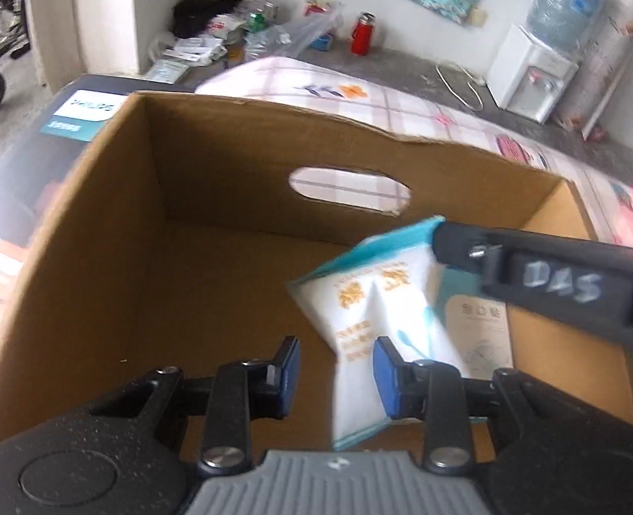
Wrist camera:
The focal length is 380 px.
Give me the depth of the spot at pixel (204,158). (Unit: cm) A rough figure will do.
23 centimetres

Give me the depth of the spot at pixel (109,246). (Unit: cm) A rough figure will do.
18 centimetres

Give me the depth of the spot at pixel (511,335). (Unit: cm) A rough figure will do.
24 centimetres

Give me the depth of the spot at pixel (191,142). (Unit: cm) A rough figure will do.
22 centimetres

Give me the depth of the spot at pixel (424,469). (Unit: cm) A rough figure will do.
6 centimetres

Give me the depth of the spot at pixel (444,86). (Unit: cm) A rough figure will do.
146 centimetres

